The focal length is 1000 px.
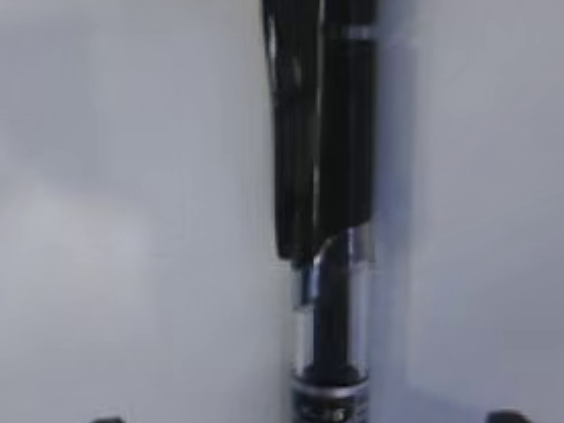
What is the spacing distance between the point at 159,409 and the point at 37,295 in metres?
0.03

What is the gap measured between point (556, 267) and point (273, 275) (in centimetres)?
4.2

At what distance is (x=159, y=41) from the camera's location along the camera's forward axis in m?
0.14

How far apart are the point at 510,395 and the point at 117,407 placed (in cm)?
6.1

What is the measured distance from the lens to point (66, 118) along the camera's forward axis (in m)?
0.15

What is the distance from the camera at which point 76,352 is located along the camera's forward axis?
0.16 meters

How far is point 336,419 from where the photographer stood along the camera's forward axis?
0.14 meters

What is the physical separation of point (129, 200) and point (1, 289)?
25mm

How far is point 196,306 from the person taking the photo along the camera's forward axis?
15.2 cm

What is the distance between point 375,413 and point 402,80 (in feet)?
0.17

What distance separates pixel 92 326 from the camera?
0.15m

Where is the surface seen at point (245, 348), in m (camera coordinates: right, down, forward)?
(-0.006, 0.021, 0.153)

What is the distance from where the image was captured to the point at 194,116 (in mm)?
146

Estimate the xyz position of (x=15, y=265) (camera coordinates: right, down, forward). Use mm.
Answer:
(-41, 8, 153)

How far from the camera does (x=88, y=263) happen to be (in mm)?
152

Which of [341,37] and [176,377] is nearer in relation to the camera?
[341,37]

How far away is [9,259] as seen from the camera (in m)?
0.15

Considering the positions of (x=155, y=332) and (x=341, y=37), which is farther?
(x=155, y=332)

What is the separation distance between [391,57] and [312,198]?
2.3 centimetres

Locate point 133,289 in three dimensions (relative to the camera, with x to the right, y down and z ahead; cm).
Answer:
(-2.3, 1.2, 15.3)
